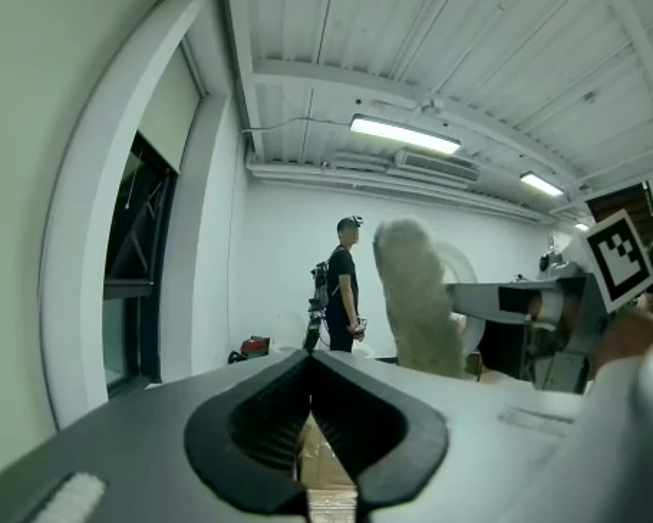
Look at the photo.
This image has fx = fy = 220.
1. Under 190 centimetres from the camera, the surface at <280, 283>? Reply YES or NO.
NO
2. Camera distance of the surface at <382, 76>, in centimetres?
150.2 centimetres
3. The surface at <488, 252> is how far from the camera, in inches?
143.7 inches
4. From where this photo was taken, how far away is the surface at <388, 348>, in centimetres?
305.5 centimetres
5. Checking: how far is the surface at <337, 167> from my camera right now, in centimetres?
266.9 centimetres
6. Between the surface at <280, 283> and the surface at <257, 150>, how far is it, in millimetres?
1732 millimetres
